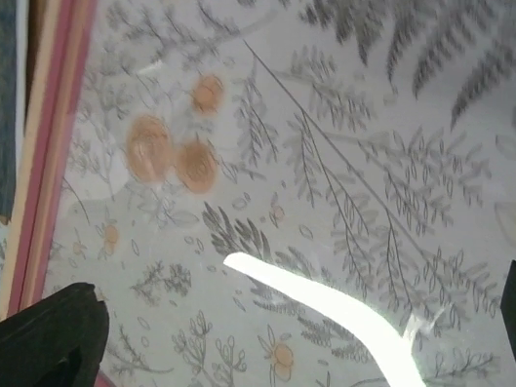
Prompt: Is the robot's tool lined up with the sheet at pixel (389, 94), allowing 20mm of error?
A. No
B. Yes
Response: A

Prompt: How far away does the sheet at pixel (389, 94) sit from the point where this was shot?
A. 166mm
B. 262mm
C. 67mm
D. 106mm
Response: A

